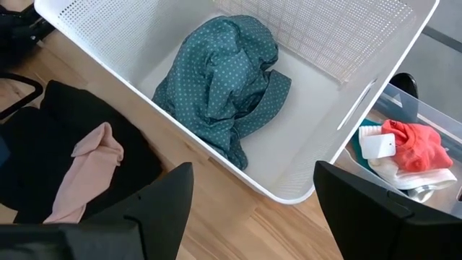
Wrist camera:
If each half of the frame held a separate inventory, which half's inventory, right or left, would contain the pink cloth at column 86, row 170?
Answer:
left
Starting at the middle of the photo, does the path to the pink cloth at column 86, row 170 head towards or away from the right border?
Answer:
away from
